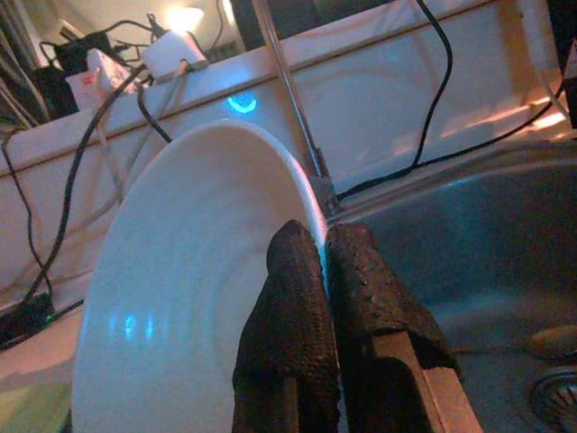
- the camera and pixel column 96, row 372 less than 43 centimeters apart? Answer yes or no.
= yes
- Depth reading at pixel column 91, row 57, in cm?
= 46.4
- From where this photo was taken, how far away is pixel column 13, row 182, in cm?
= 45.3
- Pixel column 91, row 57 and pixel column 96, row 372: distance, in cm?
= 43.2
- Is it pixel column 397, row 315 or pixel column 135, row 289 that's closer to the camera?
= pixel column 397, row 315
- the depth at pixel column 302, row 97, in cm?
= 50.3
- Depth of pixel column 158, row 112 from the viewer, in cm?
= 45.7
